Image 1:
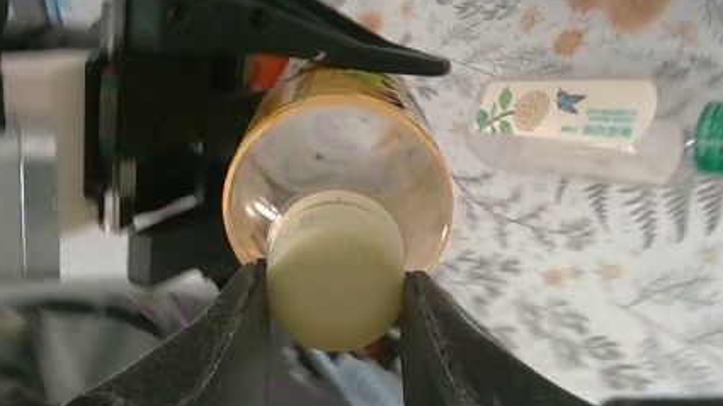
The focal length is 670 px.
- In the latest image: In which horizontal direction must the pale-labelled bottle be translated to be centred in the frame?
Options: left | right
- left
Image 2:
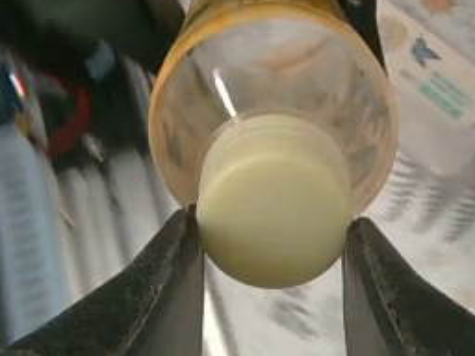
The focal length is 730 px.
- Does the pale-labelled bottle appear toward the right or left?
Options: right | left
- right
